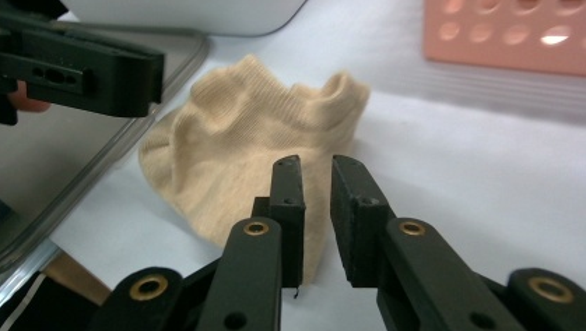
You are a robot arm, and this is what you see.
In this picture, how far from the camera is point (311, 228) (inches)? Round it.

Roughly 4in.

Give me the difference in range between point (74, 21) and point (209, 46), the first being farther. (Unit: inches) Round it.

Roughly 4in.

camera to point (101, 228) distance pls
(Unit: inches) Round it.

Roughly 7in.

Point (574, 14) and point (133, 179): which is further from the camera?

Point (133, 179).

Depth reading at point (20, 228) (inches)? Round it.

Roughly 7in.

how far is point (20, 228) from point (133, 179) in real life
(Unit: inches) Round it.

Roughly 3in.

